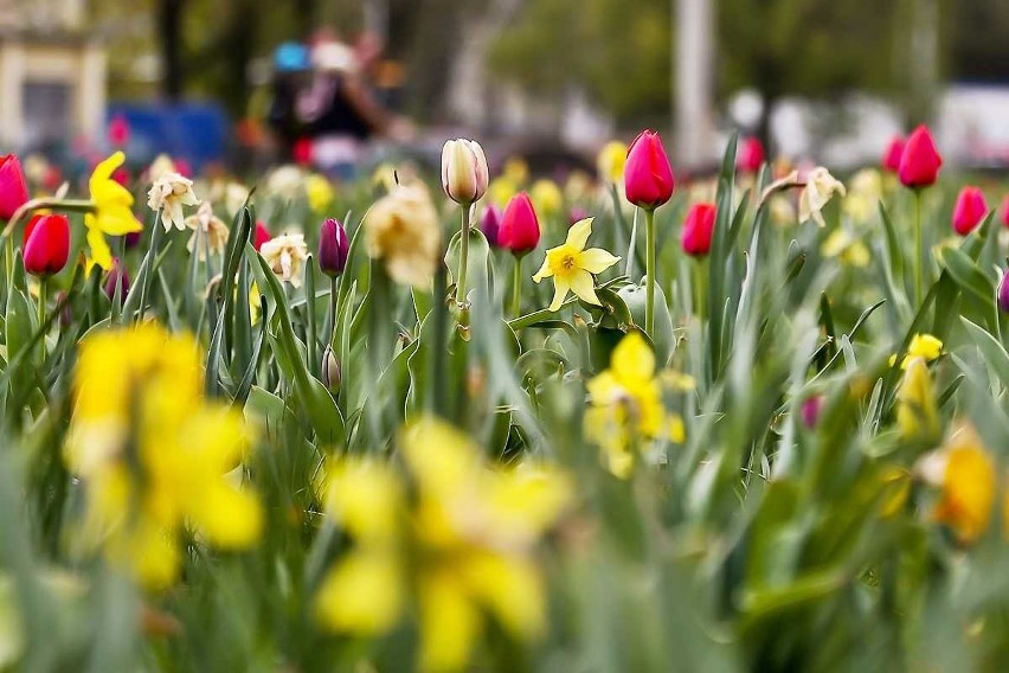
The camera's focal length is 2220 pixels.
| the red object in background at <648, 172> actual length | 0.06 meters. |
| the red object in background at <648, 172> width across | 0.04 meters. |
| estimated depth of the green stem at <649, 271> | 1.69 meters. |
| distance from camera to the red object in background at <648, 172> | 1.68 meters. |
